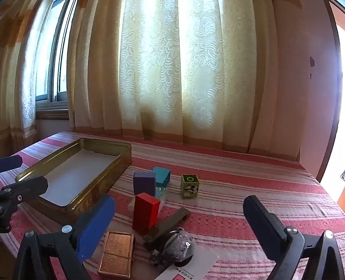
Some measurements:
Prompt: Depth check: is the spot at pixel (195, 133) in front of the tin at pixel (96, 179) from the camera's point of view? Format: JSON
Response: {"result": false}

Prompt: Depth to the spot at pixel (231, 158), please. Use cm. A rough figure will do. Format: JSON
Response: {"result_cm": 51}

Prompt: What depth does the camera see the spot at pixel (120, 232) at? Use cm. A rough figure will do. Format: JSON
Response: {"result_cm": 19}

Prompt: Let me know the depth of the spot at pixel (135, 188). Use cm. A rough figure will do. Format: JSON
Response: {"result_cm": 26}

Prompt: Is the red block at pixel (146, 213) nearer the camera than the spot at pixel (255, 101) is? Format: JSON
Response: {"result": true}

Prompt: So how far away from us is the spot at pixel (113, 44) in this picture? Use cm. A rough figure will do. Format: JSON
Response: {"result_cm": 50}

